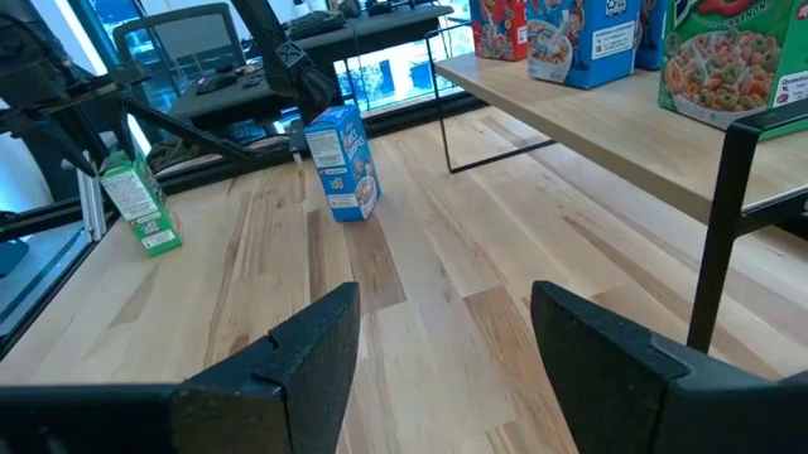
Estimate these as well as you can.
Pushing the green cereal box at x=736, y=39 rightward: does that bring it nearer the image centre?
no

Looking at this photo directly, which side of the picture is the green cereal box at x=736, y=39 on, left or right?
right

